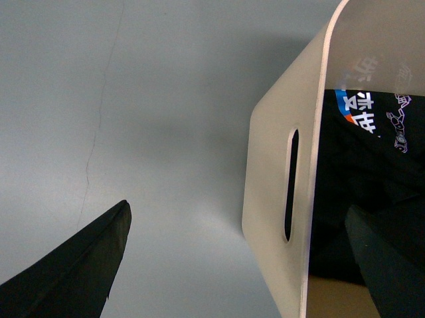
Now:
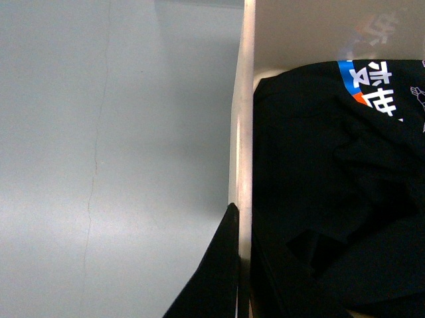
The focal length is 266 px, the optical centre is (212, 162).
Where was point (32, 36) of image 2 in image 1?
out of view
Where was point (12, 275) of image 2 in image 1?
out of view
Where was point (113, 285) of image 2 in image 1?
hidden
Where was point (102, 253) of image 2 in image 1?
hidden
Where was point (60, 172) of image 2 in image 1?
[57, 123]
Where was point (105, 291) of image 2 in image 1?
hidden
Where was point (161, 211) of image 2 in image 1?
[173, 181]
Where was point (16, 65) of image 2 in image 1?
out of view
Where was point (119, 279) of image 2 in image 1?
hidden
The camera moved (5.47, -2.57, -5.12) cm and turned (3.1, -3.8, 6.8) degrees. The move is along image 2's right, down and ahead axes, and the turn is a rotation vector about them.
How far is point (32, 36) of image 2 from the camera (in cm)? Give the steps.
In image 1: out of view, so can't triangulate
Estimated depth ≈ 45.1 cm
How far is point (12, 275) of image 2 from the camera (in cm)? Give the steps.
In image 1: out of view, so can't triangulate
Estimated depth ≈ 40.9 cm
